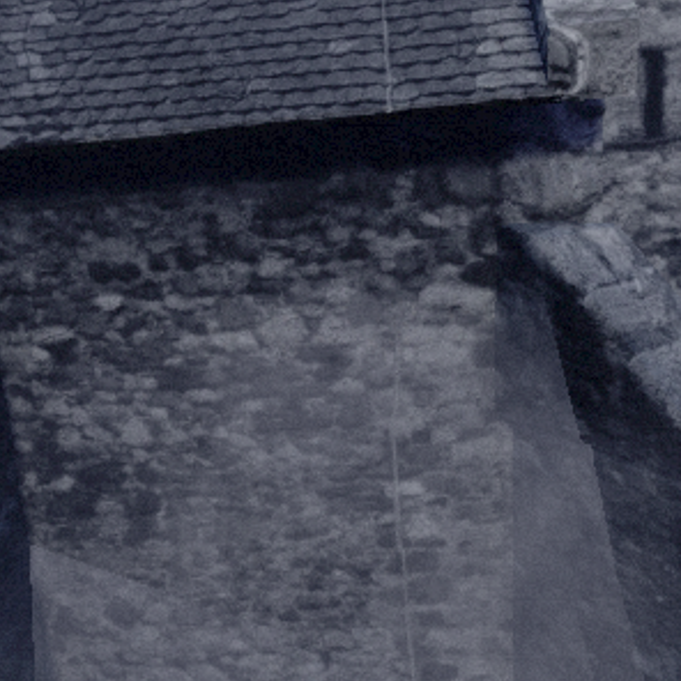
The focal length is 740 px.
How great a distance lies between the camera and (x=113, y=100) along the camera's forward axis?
4528mm

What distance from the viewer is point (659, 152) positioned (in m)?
7.17

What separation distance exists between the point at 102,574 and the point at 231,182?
10.6ft

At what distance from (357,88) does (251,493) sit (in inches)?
115

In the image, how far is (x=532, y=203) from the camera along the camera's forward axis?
16.3ft

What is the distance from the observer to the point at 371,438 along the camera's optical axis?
5341mm

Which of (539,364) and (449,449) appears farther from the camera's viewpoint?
(449,449)

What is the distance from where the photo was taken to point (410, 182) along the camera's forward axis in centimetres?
494

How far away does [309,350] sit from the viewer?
521 centimetres

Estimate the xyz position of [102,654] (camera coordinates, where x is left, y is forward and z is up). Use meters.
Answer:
(1.98, 5.82, -2.61)

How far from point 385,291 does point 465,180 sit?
881 mm

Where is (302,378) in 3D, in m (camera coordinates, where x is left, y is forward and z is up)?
(0.29, 5.25, -0.29)

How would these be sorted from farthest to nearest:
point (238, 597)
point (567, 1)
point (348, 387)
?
1. point (238, 597)
2. point (348, 387)
3. point (567, 1)

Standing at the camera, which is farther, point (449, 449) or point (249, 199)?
point (449, 449)

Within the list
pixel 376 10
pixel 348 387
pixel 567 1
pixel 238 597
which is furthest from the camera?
pixel 238 597

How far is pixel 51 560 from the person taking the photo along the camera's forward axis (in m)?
5.64

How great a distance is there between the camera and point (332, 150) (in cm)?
491

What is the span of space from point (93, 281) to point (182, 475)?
1572mm

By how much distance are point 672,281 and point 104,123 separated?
5.57 metres

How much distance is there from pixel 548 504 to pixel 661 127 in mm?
3977

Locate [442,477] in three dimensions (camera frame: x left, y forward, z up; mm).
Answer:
(-727, 5395, -1014)

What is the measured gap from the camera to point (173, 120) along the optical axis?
14.5 feet
